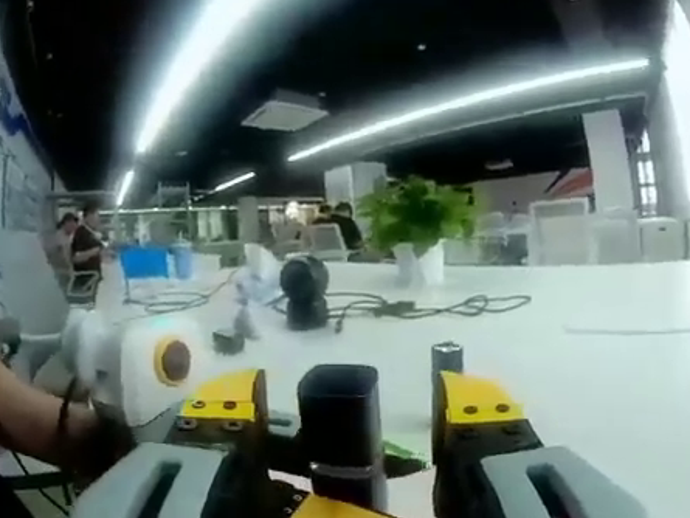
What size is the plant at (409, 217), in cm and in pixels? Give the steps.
Actual size ≈ 29.8 cm
Edges: (370, 232), (469, 195)
Size in the image = √((469 − 370)² + (232 − 195)²) = 106 px
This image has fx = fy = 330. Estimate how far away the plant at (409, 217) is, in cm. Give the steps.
Depth = focal length × actual size ÷ size in the image = 330 × 29.8 ÷ 106 = 92.8 cm
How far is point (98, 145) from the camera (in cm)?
365.4
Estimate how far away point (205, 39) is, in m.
2.250
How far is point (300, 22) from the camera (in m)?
2.309
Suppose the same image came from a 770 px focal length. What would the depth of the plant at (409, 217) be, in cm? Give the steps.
Depth = focal length × actual size ÷ size in the image = 770 × 29.8 ÷ 106 = 216.5 cm
